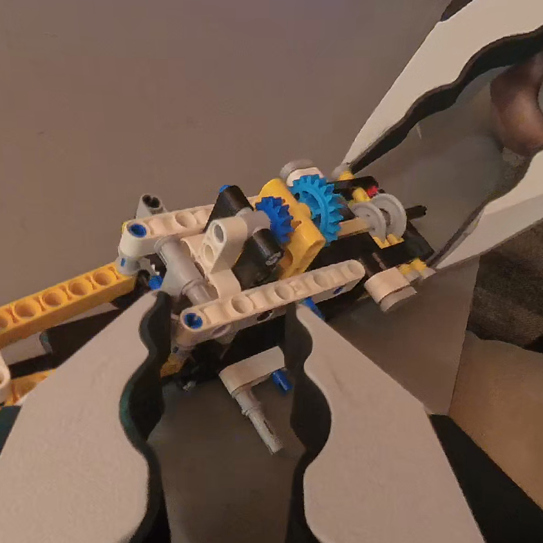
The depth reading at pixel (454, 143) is 30.0 centimetres.
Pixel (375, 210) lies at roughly 18.9 centimetres from the camera.
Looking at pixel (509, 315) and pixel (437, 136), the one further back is pixel (509, 315).
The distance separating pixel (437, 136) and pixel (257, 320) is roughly 19.1 centimetres.
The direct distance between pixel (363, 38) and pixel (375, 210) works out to 18.3 centimetres.
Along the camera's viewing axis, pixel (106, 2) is 28.3 centimetres out.
